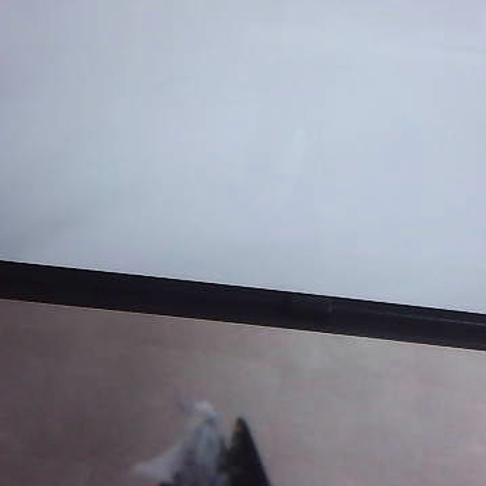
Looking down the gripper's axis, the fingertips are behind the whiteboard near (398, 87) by 12 in.
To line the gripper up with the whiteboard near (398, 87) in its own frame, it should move 3 in to the right and 2 in down.
